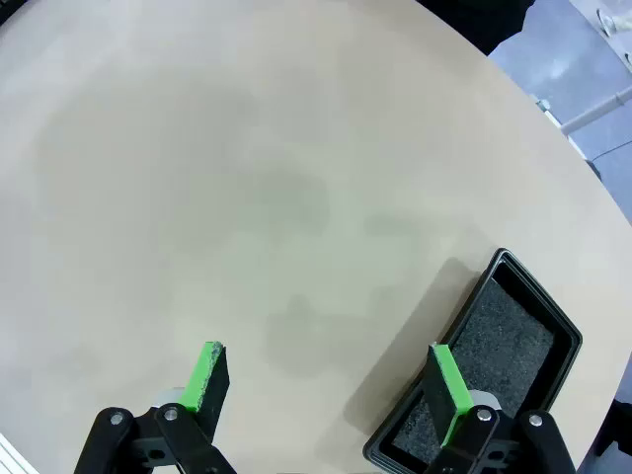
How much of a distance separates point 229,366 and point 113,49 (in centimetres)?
29.6

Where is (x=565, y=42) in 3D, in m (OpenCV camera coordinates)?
(1.404, -1.143, 1.419)

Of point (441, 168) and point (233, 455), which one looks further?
point (441, 168)

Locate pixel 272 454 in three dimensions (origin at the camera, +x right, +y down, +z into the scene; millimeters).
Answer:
(-34, 156, 230)

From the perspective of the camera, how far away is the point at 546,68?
4.364 feet

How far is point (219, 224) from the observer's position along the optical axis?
25.1 centimetres

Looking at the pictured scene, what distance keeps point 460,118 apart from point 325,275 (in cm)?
19.8

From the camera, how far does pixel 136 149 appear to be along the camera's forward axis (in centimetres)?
24.7

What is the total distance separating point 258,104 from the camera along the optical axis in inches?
10.64

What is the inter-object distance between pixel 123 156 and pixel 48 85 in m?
0.127

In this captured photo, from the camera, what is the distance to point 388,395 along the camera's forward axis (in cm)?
25.2

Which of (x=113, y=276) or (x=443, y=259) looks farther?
(x=443, y=259)

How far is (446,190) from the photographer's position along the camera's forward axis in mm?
288

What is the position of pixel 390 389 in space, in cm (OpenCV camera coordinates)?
(5.6, 11.1, 25.3)

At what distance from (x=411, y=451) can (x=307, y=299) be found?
0.476 feet

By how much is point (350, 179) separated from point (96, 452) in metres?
0.245

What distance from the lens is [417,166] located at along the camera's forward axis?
286mm

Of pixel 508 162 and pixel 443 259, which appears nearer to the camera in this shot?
pixel 443 259

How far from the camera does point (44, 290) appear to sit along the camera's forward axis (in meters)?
0.217

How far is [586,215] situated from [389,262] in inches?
10.14

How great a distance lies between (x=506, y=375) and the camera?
10.37 inches
